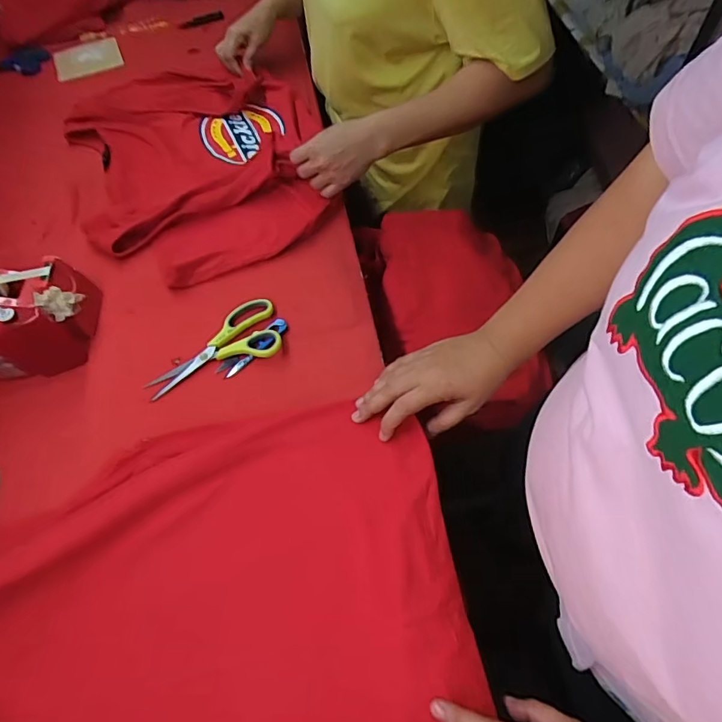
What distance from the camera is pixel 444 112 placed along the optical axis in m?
0.627

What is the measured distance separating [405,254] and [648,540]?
57.5cm

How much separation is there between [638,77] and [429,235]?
0.732 meters

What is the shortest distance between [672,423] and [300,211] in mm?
602

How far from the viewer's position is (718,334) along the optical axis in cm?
18.4

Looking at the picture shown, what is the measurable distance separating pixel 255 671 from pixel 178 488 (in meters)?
0.191

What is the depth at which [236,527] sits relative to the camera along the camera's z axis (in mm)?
493

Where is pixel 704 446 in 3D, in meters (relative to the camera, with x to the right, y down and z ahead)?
(0.137, 0.034, 0.192)

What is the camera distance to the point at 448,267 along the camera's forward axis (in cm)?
73.9

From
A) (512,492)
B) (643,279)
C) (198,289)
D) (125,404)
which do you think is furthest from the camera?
(512,492)

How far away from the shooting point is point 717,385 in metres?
0.185

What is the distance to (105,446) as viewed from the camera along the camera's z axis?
0.547m

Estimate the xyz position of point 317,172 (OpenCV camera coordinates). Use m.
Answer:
(-0.061, -0.263, 0.671)

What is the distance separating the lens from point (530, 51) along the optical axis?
61.1cm

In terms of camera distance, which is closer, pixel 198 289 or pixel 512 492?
pixel 198 289

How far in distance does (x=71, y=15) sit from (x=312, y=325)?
2.951 ft

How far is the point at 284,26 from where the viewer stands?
843 mm

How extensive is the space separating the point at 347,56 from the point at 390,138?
0.139m

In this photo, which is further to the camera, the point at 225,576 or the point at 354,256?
the point at 354,256

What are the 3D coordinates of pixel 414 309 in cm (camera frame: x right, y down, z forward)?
(8.0, -7.7, 72.0)

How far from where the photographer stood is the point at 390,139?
64.3 cm

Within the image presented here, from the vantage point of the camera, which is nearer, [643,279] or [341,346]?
[643,279]

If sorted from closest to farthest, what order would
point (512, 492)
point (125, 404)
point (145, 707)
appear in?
point (145, 707) < point (125, 404) < point (512, 492)
